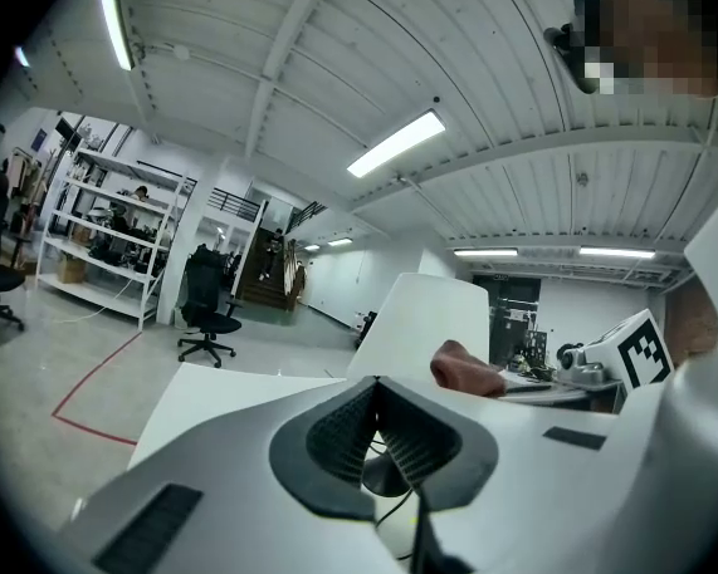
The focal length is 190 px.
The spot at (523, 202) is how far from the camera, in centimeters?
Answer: ~191 centimeters
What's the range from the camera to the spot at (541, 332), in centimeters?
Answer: ~109 centimeters
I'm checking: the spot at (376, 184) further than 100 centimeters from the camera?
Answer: Yes
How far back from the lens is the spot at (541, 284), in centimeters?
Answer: ~324 centimeters
